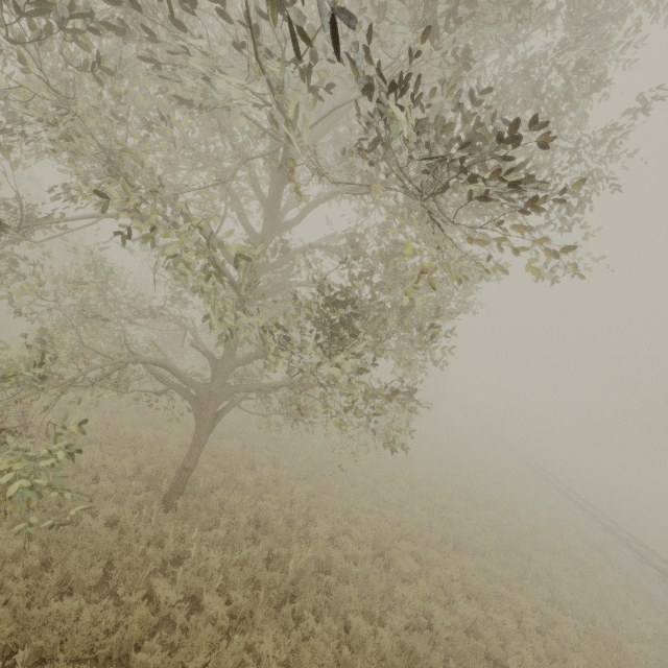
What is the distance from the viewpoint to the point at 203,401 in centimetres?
859

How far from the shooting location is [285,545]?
8.63 m

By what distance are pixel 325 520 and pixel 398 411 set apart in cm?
412

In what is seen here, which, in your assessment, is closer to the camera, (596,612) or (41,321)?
(41,321)

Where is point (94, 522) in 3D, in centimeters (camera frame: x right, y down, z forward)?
(-517, 407, 721)

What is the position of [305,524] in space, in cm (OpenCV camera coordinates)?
(-82, 544, 953)

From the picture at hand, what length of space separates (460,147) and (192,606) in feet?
28.7

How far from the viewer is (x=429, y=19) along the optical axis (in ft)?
15.0

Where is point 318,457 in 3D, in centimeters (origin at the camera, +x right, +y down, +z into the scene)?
(-66, 542, 1463)

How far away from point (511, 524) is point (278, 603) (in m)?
12.0

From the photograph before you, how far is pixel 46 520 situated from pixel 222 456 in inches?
253

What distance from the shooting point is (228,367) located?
8.74 meters

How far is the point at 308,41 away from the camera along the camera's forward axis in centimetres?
181

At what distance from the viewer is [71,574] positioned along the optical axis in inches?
242

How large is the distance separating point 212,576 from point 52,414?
796cm

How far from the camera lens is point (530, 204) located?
288 cm

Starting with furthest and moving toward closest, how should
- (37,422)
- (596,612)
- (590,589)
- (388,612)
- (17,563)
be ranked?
1. (590,589)
2. (596,612)
3. (37,422)
4. (388,612)
5. (17,563)

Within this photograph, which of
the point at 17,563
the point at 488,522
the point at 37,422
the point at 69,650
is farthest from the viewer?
the point at 488,522

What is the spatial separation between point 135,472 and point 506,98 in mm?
12868

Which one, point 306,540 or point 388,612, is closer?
point 388,612

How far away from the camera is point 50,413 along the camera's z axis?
34.5 ft

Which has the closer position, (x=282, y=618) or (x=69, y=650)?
(x=69, y=650)
